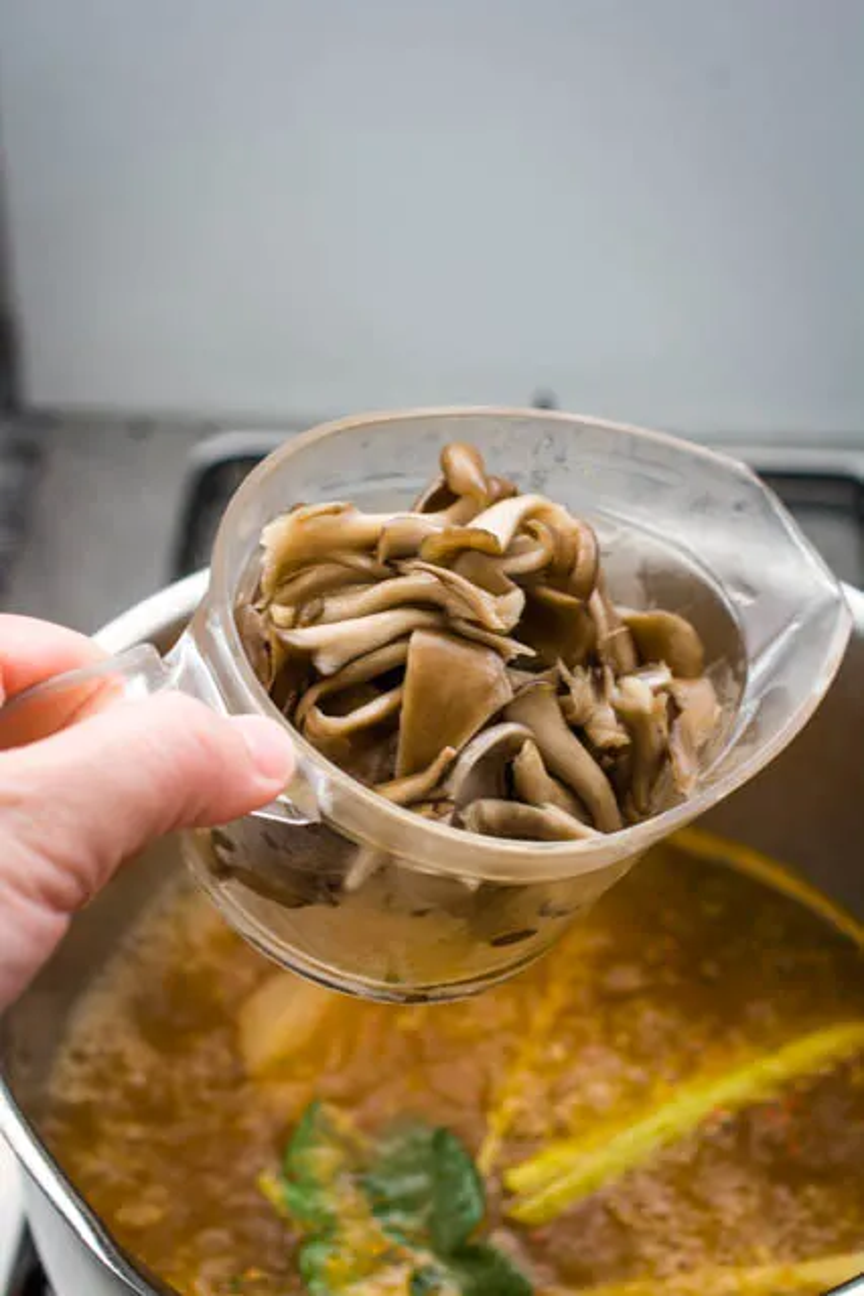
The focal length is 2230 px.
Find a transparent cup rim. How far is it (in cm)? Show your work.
Position in the image: (445, 838)
Edge pixels: (213, 619), (779, 747)
Size in pixels = √((779 - 213)² + (747 - 619)²) = 580 px
Actual size ≈ 10.0 cm
Depth = focal length × actual size / size in pixels = 2230 × 10.0 / 580 = 38.4 cm
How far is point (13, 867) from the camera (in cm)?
35.3
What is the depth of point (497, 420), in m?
0.47
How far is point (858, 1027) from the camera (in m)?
0.56
